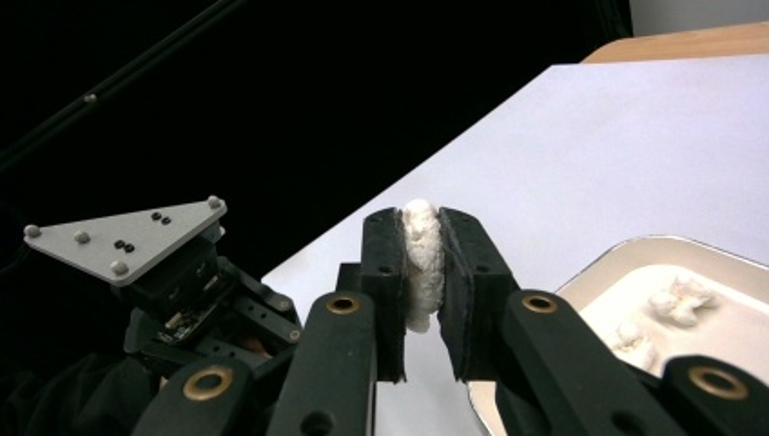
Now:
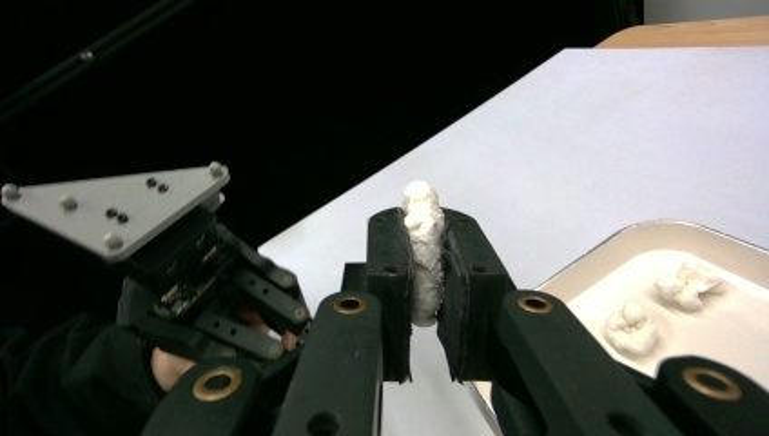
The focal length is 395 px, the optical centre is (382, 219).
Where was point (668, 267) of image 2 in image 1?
[662, 283]
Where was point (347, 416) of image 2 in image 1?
on the gripper
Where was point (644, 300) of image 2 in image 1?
[640, 317]
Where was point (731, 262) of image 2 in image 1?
[724, 275]
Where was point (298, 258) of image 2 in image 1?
[298, 287]
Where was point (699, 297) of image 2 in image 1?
[693, 312]
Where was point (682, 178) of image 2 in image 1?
[672, 191]
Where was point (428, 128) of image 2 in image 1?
[426, 147]
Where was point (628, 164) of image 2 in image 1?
[618, 178]
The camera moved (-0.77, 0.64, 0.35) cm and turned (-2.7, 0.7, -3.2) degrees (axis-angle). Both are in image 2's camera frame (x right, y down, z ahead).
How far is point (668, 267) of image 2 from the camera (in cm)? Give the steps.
In image 1: (662, 283)
Lens distortion: small
Without the rotation = (662, 283) rotated by (2.7, -0.7, 3.2) degrees = (649, 279)
Shift in x = 649 - 668 = -19 px
Pixels from centre = 649 - 382 = 267 px
Depth = (focal length * move right - pixels from centre * move ahead) / shift = (395 * (-0.77) - 267 * 0.35) / (-19) = (-304.15 - 93.45) / (-19) = -397.6 / (-19) = 20.9 cm
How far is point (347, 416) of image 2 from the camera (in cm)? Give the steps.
In image 1: it moves with the camera, so can't triangulate
Estimated depth ≈ 4.9 cm
